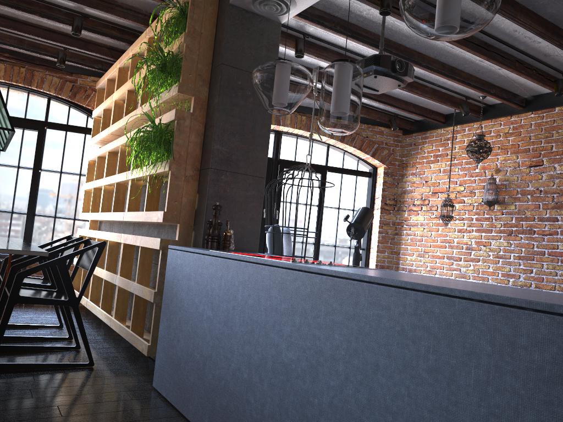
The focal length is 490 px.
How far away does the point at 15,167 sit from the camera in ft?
18.1

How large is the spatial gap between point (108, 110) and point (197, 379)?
3622 millimetres

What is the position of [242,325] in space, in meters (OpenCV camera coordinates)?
(-0.16, 0.47, 2.04)

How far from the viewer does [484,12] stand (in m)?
1.73

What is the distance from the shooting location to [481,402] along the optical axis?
109cm

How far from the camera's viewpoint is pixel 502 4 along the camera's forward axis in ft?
10.6

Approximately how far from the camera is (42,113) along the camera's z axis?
39.2 meters

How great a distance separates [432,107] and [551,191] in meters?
1.68

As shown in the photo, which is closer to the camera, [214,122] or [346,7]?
[214,122]

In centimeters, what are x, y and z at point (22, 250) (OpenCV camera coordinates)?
(-143, 20, 269)

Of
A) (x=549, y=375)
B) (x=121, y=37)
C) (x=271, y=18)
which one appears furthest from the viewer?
(x=121, y=37)

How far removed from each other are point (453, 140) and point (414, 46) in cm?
176

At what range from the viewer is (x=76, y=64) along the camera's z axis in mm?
5203

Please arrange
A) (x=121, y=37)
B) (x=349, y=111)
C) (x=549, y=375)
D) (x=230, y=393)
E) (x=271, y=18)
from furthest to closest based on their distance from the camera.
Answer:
(x=121, y=37)
(x=271, y=18)
(x=349, y=111)
(x=230, y=393)
(x=549, y=375)

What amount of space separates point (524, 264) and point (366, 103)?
2538 millimetres

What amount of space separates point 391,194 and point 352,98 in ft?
14.9

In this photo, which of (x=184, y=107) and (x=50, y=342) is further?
(x=50, y=342)

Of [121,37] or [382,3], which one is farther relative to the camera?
[121,37]

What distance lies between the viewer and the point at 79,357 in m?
3.36

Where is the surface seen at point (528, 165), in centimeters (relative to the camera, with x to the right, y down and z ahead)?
(258, -51, 511)

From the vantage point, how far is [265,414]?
181 centimetres

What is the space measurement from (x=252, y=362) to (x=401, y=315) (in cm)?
82

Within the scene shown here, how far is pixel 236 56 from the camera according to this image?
3.14 m
